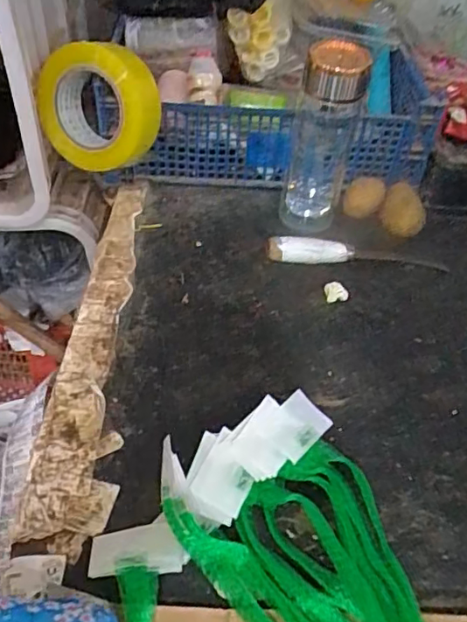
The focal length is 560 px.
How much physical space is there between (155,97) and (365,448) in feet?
1.310

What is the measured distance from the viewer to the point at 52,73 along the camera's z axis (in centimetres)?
54.3

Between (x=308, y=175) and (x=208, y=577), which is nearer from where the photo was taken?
(x=208, y=577)

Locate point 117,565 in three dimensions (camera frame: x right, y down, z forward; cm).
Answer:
(-7.5, 16.6, 37.0)

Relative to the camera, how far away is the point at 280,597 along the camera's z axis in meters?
0.371

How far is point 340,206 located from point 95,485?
0.396m

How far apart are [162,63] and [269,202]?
21.3cm

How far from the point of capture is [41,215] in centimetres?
66.8

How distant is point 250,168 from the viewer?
25.79 inches

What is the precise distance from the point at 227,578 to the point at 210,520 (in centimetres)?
3.9

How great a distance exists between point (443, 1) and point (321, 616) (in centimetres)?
77.5

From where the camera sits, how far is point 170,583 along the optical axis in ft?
1.267

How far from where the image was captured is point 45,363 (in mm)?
910

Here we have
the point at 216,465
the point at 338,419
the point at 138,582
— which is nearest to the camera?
the point at 138,582

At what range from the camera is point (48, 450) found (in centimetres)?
44.2

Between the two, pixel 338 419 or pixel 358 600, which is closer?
pixel 358 600

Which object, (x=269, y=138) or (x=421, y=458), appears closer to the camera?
(x=421, y=458)

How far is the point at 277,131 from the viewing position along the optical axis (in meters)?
0.612

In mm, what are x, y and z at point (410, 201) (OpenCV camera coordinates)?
(194, -120, 610)

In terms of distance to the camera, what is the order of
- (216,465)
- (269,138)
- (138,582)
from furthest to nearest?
1. (269,138)
2. (216,465)
3. (138,582)

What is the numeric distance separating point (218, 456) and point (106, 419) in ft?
0.339

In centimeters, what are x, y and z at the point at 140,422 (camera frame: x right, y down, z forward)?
(-7.7, 9.3, 46.8)

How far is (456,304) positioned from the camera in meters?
0.575
